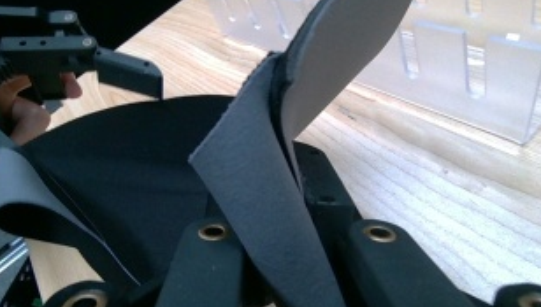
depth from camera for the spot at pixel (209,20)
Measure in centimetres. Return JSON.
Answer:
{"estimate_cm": 43.4}
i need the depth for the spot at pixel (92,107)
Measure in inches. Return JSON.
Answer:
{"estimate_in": 15.8}
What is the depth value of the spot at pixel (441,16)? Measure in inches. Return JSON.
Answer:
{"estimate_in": 10.6}
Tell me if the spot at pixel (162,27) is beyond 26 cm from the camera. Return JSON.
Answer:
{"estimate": true}
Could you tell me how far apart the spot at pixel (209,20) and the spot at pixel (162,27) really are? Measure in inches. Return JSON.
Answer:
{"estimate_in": 2.8}
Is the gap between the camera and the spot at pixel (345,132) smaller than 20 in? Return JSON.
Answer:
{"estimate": true}
